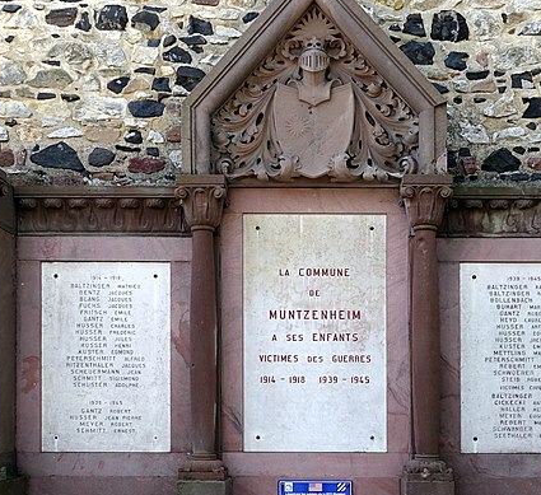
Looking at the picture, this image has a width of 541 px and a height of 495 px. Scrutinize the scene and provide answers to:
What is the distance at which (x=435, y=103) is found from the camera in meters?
5.90

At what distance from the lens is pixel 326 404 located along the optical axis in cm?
593

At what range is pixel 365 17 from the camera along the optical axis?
6015mm

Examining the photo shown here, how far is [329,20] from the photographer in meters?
6.11

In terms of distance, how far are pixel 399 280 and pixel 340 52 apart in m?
1.73

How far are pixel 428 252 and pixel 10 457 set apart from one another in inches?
133

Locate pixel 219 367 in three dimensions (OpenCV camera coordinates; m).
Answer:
(-0.37, 0.87, 5.94)

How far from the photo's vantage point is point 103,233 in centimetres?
624

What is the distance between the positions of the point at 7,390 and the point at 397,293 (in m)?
2.92

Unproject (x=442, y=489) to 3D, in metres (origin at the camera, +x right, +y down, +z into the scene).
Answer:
(1.19, 1.68, 5.54)

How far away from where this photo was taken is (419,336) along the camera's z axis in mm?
5758

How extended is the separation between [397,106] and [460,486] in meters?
2.84

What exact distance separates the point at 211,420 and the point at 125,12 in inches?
132

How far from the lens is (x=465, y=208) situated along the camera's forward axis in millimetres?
6099

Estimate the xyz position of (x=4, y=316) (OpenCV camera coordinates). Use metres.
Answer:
(-1.91, 0.50, 5.99)

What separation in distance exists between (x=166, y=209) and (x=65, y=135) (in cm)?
118

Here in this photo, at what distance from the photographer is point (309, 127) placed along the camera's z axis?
237 inches

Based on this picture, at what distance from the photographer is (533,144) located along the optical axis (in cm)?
659
